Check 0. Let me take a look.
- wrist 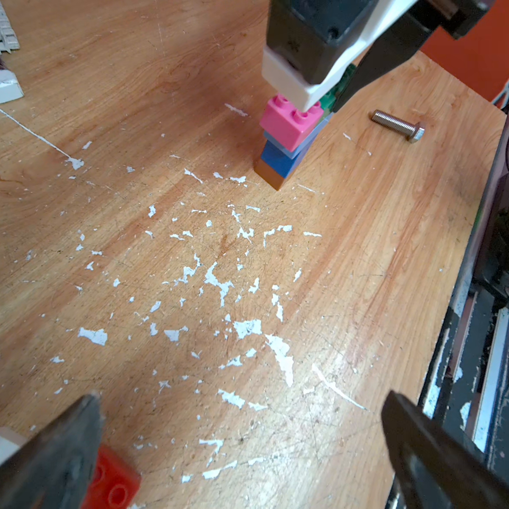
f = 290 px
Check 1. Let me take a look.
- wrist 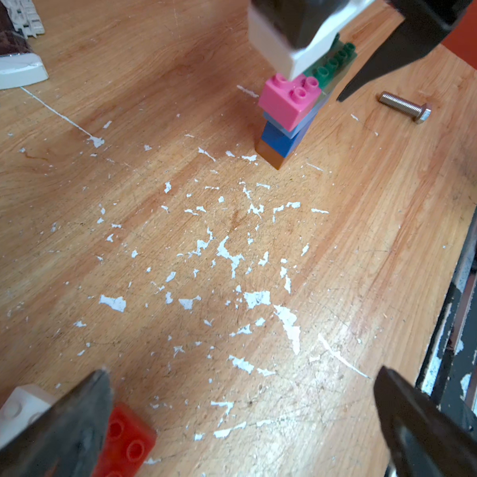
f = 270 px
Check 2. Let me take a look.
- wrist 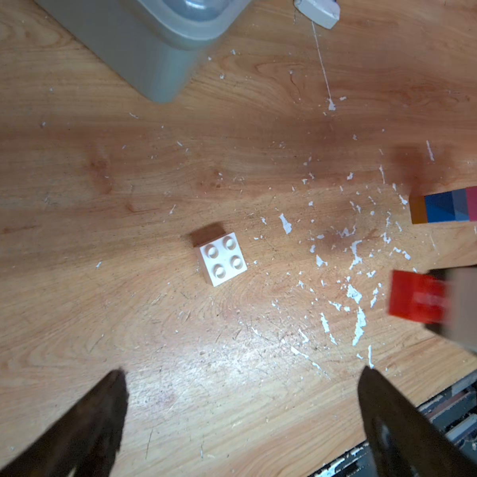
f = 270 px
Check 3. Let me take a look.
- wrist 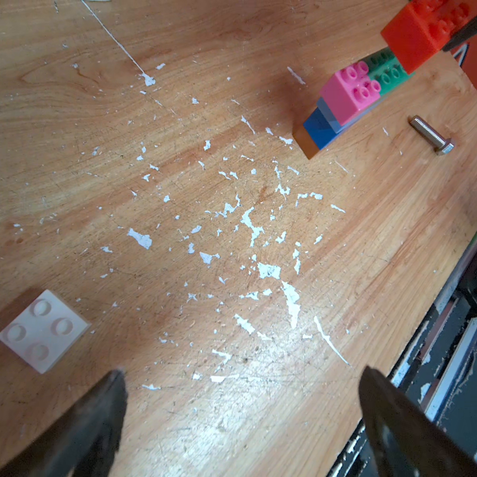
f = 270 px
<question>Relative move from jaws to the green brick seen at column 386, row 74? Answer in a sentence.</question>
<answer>The arm brings its fingertips to the green brick seen at column 386, row 74 by translating the gripper 115 millimeters to the right, 96 millimeters up and 177 millimeters forward.</answer>
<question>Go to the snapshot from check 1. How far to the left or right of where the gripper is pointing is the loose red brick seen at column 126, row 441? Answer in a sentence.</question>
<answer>Laterally, the loose red brick seen at column 126, row 441 lies away from the gripper tips by 66 millimeters to the left.</answer>
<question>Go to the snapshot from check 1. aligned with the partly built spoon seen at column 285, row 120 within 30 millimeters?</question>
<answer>no</answer>
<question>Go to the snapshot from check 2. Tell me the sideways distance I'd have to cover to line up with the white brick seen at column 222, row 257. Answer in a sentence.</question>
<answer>To be in line with the white brick seen at column 222, row 257, the fingertips should slide 13 millimeters to the left.</answer>
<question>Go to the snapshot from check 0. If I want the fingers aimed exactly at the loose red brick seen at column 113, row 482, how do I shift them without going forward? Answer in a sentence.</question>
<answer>Lining up the fingers on the loose red brick seen at column 113, row 482 means moving them 68 millimeters to the left and 89 millimeters down.</answer>
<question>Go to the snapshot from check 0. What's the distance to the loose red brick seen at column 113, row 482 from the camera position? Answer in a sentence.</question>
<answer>Looking through the camera, the loose red brick seen at column 113, row 482 is about 155 millimeters away.</answer>
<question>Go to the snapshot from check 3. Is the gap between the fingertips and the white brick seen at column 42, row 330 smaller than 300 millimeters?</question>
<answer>yes</answer>
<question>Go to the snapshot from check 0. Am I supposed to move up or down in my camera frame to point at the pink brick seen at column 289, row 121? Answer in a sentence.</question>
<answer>As shown by the wrist cam, the gripper reaches the pink brick seen at column 289, row 121 in aim by moving up.</answer>
